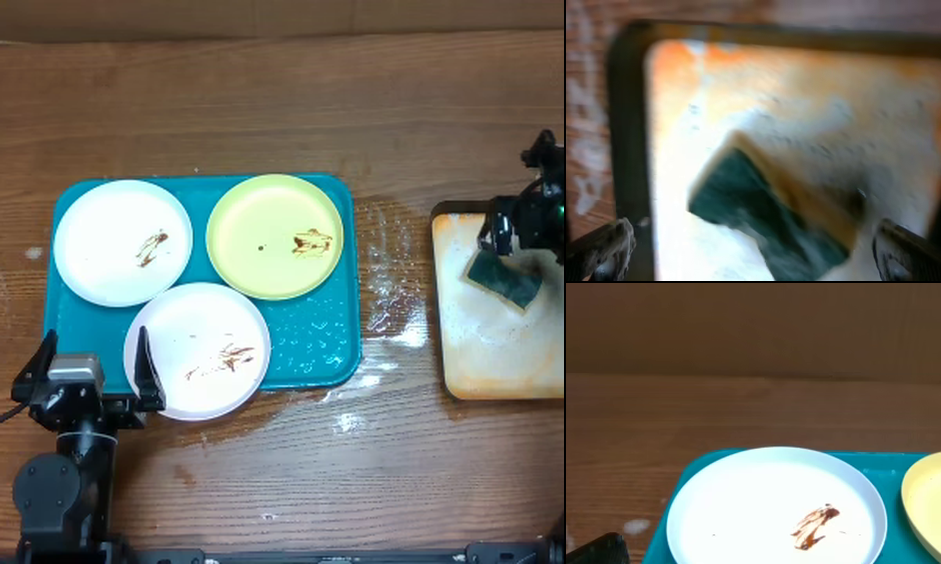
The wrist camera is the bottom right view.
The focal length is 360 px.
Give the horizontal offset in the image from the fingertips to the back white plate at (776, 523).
About 0.020 meters left, I think.

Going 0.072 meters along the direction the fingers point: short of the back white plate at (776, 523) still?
yes

